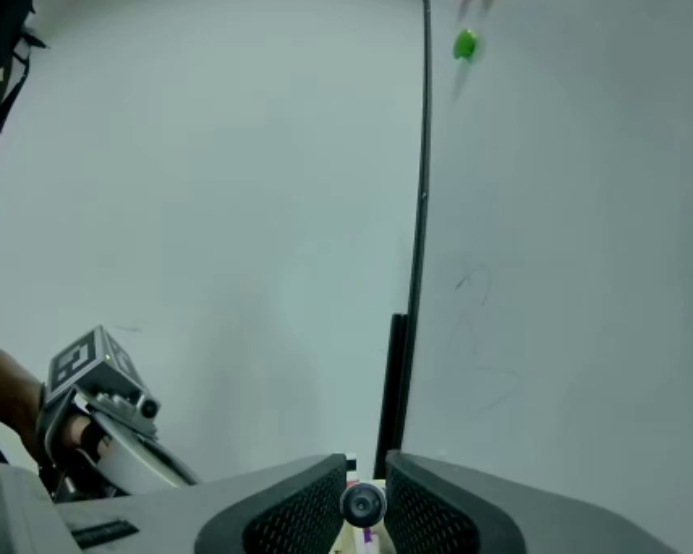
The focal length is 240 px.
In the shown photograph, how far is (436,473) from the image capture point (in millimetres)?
65

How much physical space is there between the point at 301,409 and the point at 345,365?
0.157 metres

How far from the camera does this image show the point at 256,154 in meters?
0.637

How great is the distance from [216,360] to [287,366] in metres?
0.178

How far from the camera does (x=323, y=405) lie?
1.796 feet

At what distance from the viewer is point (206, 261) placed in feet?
1.897

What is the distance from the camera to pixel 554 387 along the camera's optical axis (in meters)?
0.057

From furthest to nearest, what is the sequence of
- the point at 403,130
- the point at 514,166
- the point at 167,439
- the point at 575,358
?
the point at 403,130
the point at 167,439
the point at 514,166
the point at 575,358

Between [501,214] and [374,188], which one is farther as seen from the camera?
[374,188]

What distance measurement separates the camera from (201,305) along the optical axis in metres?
0.559

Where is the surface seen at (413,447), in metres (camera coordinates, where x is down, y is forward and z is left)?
(0.131, 0.155, -0.051)

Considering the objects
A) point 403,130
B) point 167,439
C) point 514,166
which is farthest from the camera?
point 403,130

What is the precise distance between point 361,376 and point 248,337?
11.45 inches

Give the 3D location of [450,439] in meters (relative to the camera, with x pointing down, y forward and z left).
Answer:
(0.090, 0.109, -0.058)

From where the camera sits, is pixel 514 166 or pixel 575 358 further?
pixel 514 166

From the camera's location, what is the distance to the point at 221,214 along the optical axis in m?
0.601

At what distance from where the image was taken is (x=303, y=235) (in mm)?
613

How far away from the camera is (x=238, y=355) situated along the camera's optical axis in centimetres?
54.8

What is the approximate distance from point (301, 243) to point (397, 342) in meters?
0.444

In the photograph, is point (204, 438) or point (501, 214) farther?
point (204, 438)

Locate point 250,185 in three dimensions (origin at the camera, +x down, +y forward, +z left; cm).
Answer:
(-24.0, 62.1, 24.7)

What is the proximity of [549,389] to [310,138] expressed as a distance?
2.469ft

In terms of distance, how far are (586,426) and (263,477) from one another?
105 mm
